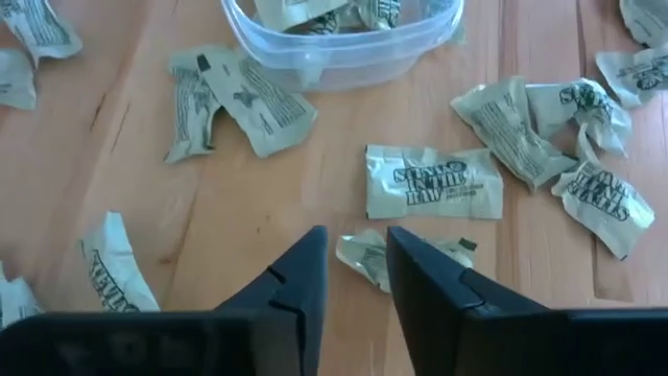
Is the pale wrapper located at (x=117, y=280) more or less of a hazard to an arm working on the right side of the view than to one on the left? less
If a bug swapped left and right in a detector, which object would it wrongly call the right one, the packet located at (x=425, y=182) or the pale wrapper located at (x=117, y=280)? the pale wrapper
